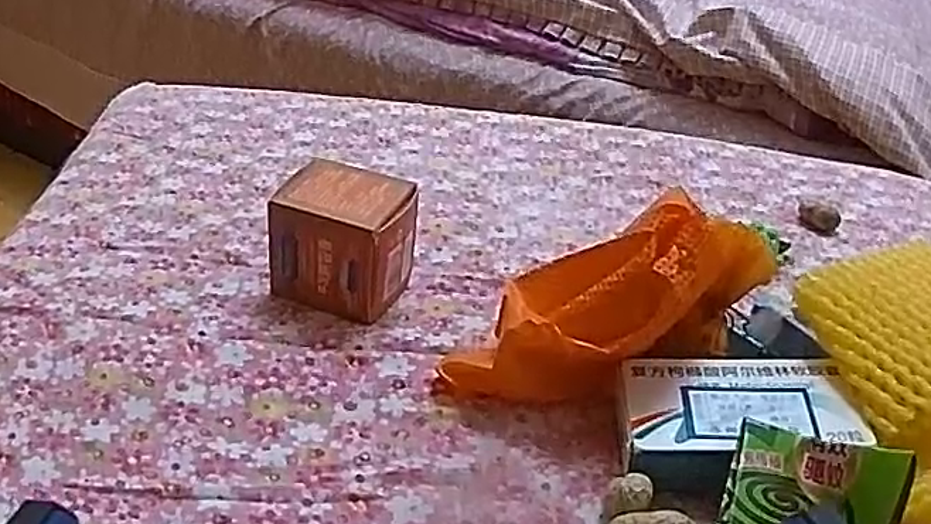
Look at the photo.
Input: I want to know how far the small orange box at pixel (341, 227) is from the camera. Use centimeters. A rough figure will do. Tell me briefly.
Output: Roughly 33cm from the viewpoint.
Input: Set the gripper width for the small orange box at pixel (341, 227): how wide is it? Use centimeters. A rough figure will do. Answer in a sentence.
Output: That'd be about 6cm.
